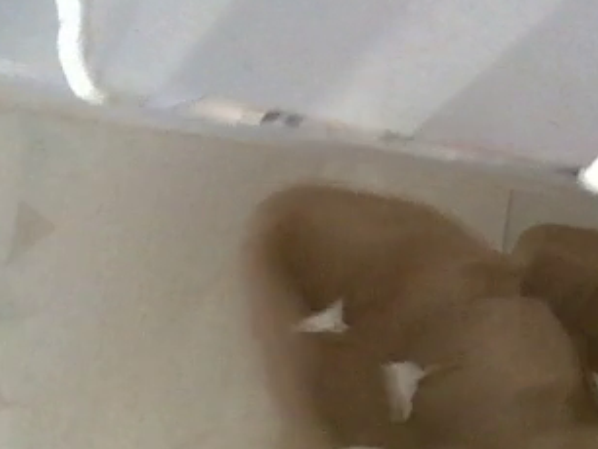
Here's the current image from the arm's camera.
A string stretched from point (380, 73) to point (335, 49) would measure 3 cm.
By my estimate, point (481, 34) is 36 cm from the camera.
The actual distance between point (497, 157) and point (481, 34) is close to 6 cm.
The distance from the camera to point (497, 157) is 35 cm.
